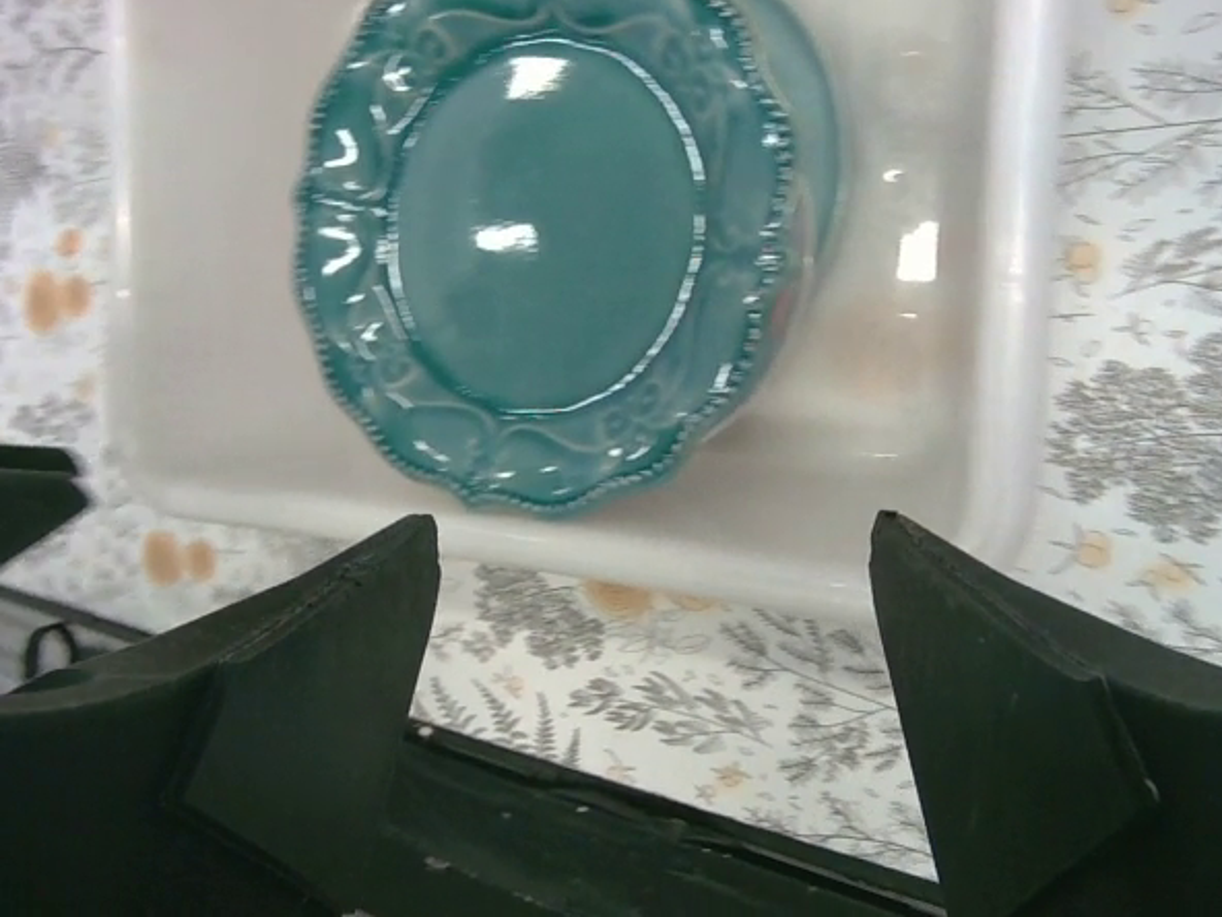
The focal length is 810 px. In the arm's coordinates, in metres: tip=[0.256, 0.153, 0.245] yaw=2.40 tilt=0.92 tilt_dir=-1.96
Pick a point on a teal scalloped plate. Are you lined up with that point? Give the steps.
Teal scalloped plate: at (566, 213)
Where the gripper would land if lowered vertically: (877, 458)
Gap right in the image ~ -0.087 m
Gap up in the image ~ 0.091 m
Image right, in the arm's axes = (cos(yaw), sin(yaw)) = (cos(2.40), sin(2.40)) = (-0.737, 0.675)
Image up, in the arm's axes = (-sin(yaw), cos(yaw)) = (-0.675, -0.737)
Move = gap right * image right + gap up * image up = -0.087 * (-0.737, 0.675) + 0.091 * (-0.675, -0.737) = (0.003, -0.126) m
Goal = tip + move = (0.256, 0.153) + (0.003, -0.126) = (0.259, 0.027) m
Length of the move = sqrt(0.003**2 + (-0.126)**2) = 0.126 m
Lined up (within 0.02 m)? 0.126 >= 0.02, so no
